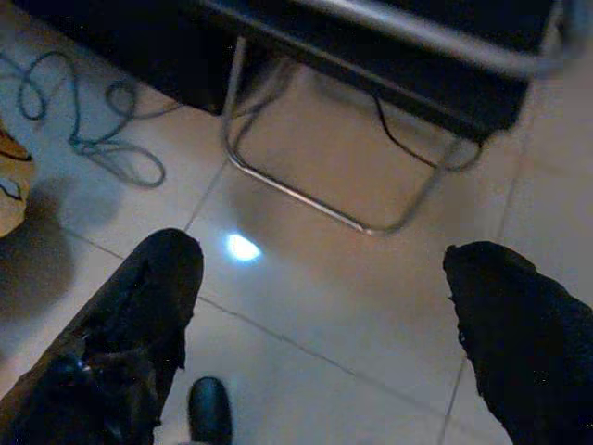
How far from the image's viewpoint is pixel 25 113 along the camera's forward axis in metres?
0.820

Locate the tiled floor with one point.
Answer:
(371, 306)

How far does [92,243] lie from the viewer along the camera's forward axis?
0.720 meters

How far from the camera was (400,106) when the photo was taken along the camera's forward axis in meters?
0.386

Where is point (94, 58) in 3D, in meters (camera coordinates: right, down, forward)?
(-0.467, -0.369, 0.865)

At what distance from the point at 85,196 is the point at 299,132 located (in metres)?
0.454

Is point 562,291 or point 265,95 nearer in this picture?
point 562,291

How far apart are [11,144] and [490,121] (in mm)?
669

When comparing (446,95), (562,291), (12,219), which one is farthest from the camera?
(12,219)

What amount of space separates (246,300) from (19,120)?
63.5 cm

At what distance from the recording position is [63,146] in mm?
789

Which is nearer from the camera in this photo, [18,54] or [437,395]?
[437,395]

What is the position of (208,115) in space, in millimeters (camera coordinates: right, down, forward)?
(-193, -223, 816)

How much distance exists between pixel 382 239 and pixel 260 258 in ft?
0.777

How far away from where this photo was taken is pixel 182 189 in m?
0.755

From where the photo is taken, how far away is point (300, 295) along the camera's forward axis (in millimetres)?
694

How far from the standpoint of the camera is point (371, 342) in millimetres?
675

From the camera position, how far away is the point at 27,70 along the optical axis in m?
0.851
